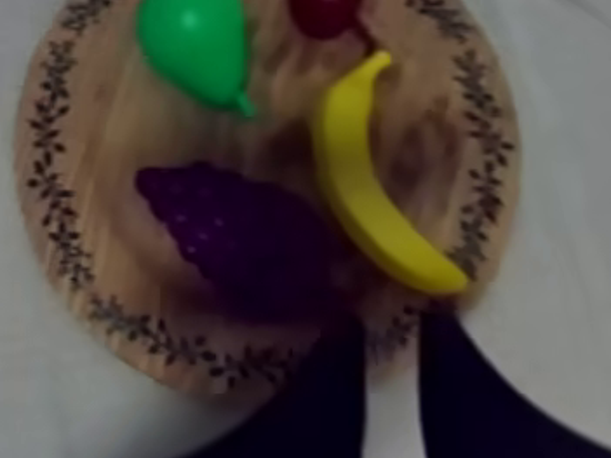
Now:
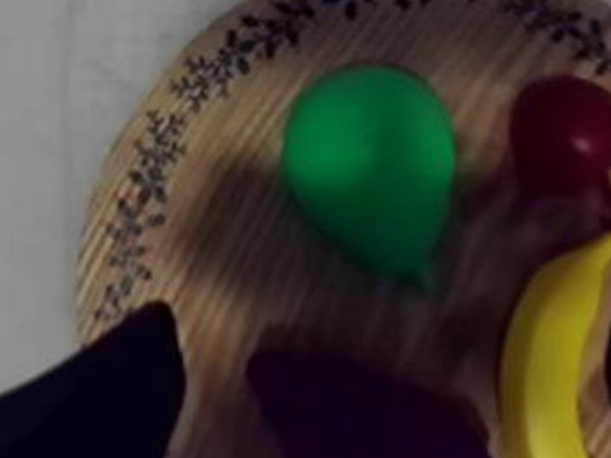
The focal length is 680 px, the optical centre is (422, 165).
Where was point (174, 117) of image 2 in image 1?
[67, 42]
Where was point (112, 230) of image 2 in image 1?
[34, 124]
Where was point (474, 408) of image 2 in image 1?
[304, 199]
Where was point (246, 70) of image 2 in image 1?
[108, 5]
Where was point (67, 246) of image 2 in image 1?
[1, 149]
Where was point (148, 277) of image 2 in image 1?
[63, 150]
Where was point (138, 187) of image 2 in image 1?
[48, 91]
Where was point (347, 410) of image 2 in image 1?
[205, 188]
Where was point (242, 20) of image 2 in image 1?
out of view
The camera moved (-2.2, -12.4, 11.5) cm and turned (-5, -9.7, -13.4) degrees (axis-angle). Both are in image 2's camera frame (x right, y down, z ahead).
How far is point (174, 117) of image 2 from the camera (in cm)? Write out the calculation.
Same point in image 1: (67, 42)
Lens distortion: too large to triangulate
Depth ≈ 26.1 cm
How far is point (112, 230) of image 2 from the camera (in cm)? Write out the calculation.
Same point in image 1: (34, 124)
Lens distortion: too large to triangulate
Depth ≈ 25.3 cm
